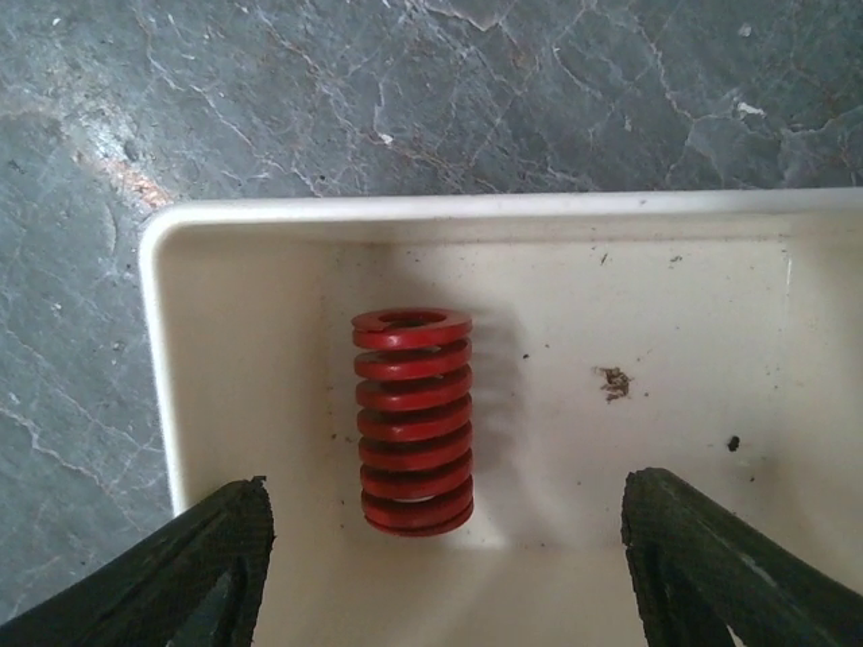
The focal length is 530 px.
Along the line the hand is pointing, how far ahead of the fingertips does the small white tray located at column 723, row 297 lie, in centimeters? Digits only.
5.9
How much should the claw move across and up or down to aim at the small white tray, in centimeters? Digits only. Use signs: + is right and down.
[7.8, -1.5]
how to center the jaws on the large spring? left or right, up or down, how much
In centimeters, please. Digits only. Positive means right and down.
[-0.5, -0.3]
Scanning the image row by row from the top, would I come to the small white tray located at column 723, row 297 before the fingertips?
yes
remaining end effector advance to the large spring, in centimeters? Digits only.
3.0
